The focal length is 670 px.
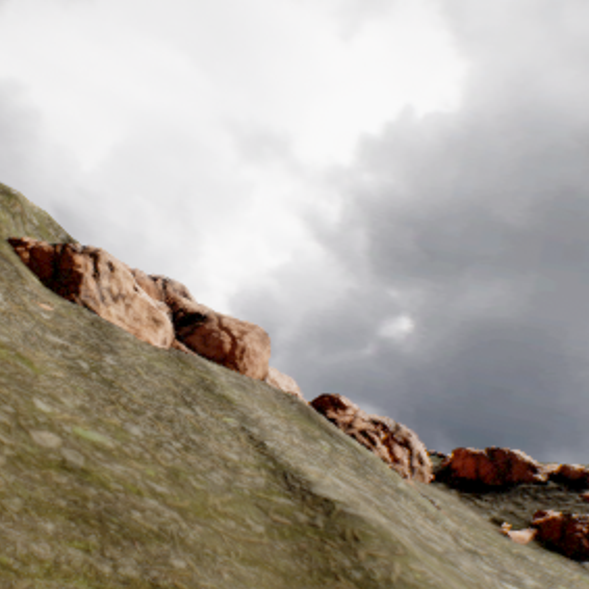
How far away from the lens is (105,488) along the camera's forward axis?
22.1m

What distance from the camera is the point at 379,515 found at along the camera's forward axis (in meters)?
32.1

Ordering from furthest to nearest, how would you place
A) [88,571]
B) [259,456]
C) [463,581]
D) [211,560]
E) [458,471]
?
[458,471], [259,456], [463,581], [211,560], [88,571]

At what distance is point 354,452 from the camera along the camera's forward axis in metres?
46.1

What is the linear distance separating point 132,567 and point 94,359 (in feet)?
73.6

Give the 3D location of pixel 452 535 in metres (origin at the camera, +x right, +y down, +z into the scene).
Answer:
(8.80, 14.09, 40.20)

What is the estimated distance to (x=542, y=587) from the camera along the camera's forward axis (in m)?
38.3

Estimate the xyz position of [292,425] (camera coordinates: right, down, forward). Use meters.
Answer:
(-0.45, 8.85, 44.76)

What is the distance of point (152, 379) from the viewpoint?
39.4 m

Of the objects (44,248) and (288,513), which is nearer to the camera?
(288,513)

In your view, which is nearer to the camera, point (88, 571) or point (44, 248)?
point (88, 571)

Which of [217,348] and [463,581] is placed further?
[217,348]

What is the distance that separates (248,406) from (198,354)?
13.8 metres

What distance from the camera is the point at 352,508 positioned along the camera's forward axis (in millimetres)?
29161

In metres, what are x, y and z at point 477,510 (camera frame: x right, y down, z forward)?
(14.41, 17.81, 56.99)

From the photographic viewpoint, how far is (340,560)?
23824mm

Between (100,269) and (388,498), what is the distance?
30.9m

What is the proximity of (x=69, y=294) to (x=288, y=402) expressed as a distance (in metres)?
19.4

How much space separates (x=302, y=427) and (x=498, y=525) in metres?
19.2

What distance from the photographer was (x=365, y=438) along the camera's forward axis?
5283cm

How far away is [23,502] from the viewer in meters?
18.7

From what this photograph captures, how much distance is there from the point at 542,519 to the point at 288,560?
37.3 metres

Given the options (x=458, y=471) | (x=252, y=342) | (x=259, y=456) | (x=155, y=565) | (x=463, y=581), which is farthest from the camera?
(x=458, y=471)
